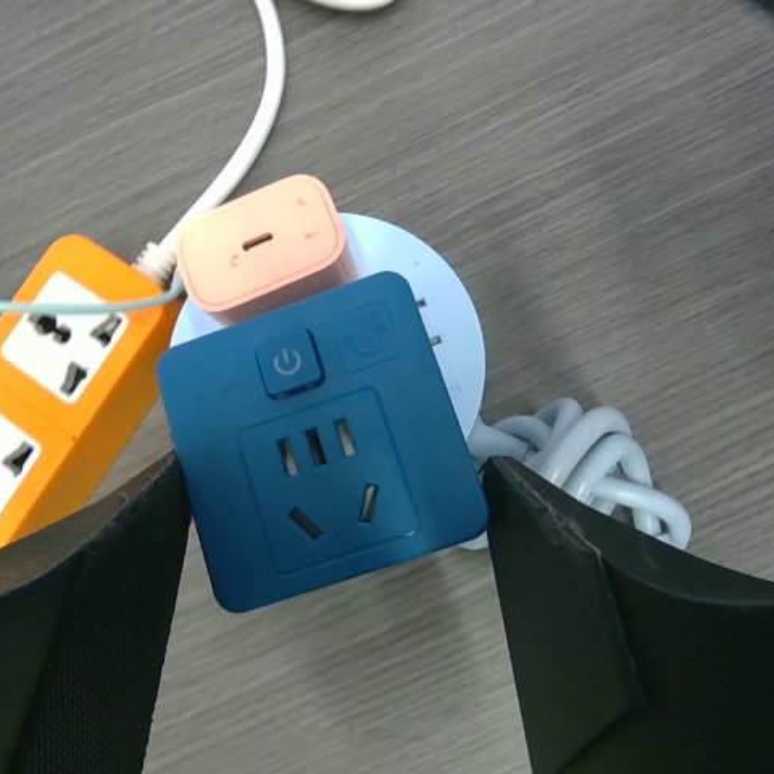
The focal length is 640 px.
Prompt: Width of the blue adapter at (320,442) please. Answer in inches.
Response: Around 2.2 inches

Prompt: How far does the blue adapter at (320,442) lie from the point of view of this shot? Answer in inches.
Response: Around 5.2 inches

